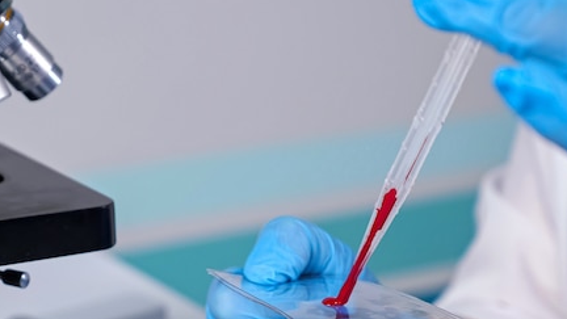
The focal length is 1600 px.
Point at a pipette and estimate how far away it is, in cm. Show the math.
Location: (412, 152)
Opposite edges: (339, 305), (470, 37)
Size in the image = sqrt((470 - 339)^2 + (305 - 37)^2) = 298 px
True size ≈ 11.2 cm
Distance = focal length * true size / size in the image = 1600 * 11.2 / 298 = 60.1 cm
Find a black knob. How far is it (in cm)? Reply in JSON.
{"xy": [8, 277], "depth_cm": 61.9}
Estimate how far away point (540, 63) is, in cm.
55.7
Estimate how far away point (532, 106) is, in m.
0.550
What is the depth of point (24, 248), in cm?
61.3
